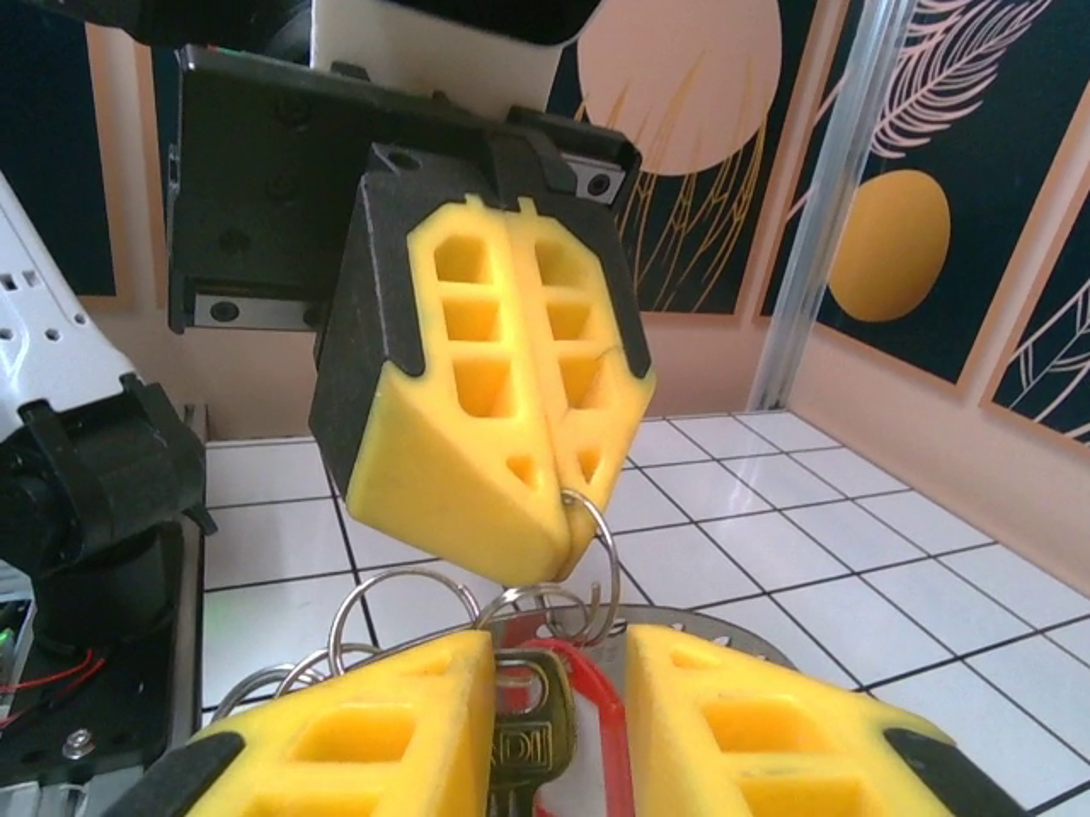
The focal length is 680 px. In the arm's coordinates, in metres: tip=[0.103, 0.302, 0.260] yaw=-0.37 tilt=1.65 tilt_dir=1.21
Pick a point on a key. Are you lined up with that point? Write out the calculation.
Key: at (532, 739)
Going straight down, the gripper lands at: (549, 716)
Gap right in the picture ~ -0.002 m
Gap up in the picture ~ -0.002 m
Picture right, in the arm's axes = (cos(yaw), sin(yaw)) = (cos(-0.37), sin(-0.37)) = (0.932, -0.362)
Picture up, in the arm's axes = (-sin(yaw), cos(yaw)) = (0.362, 0.932)
Move = gap right * picture right + gap up * picture up = -0.002 * (0.932, -0.362) + (-0.002) * (0.362, 0.932) = (-0.003, -0.001) m
Goal = tip + move = (0.103, 0.302) + (-0.003, -0.001) = (0.100, 0.301) m
Length of the move = sqrt((-0.003)**2 + (-0.001)**2) = 0.003 m
Lined up (within 0.02 m)? 0.003 < 0.02, so yes
